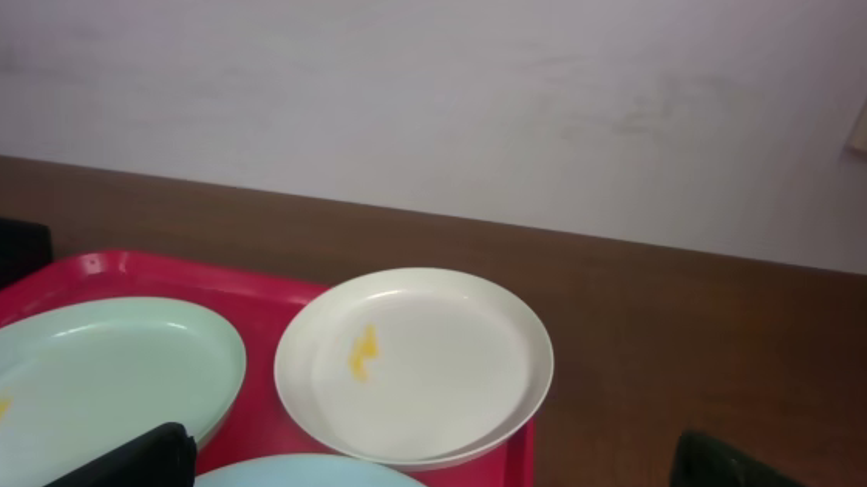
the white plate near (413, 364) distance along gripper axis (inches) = 8.8
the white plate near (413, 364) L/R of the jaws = left
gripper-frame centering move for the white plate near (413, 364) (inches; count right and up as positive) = (-0.5, -5.5)
